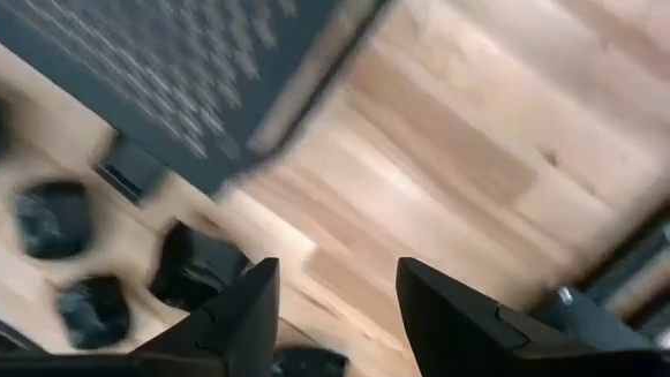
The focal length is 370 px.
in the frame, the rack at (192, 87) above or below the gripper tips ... above
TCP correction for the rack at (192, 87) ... left by 2.6 inches, then up by 1.9 inches
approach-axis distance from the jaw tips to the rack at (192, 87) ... 3.6 inches
